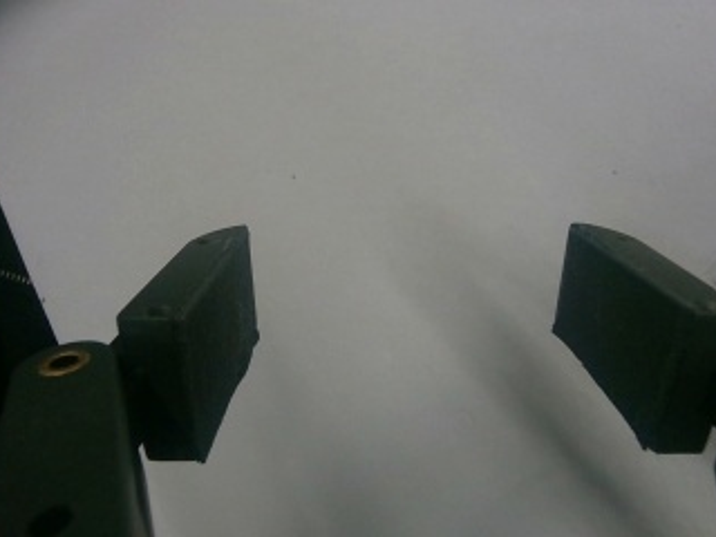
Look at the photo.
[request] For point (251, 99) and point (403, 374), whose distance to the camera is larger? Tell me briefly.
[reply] Given point (251, 99) and point (403, 374), the farther one from the lens is point (251, 99).
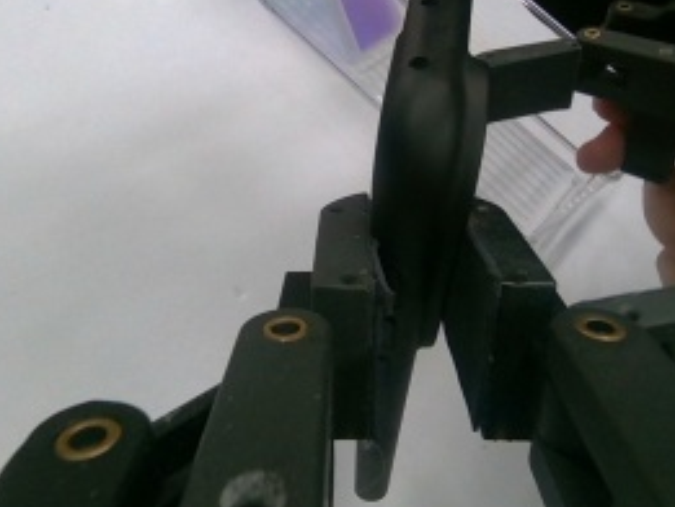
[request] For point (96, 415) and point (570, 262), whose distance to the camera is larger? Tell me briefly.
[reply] Given point (96, 415) and point (570, 262), the farther one from the lens is point (570, 262).
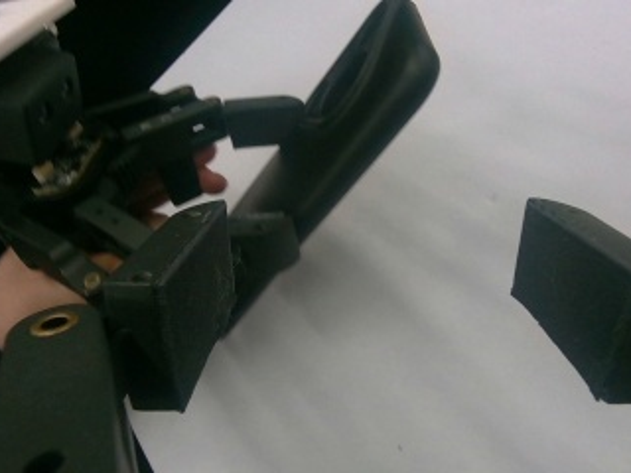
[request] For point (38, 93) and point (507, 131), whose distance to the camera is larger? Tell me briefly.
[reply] Given point (38, 93) and point (507, 131), the farther one from the lens is point (507, 131).
